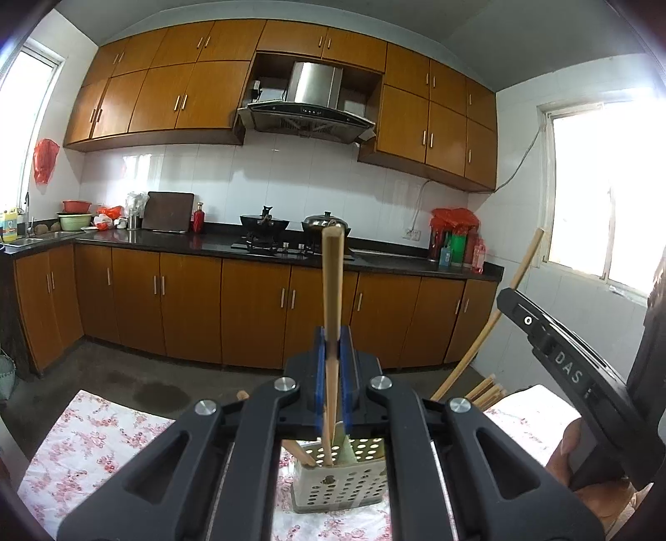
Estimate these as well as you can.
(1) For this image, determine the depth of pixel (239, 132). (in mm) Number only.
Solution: 1448
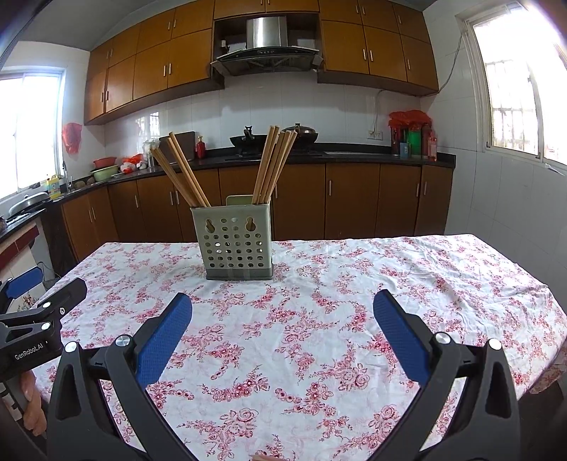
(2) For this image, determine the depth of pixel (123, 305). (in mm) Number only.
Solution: 299
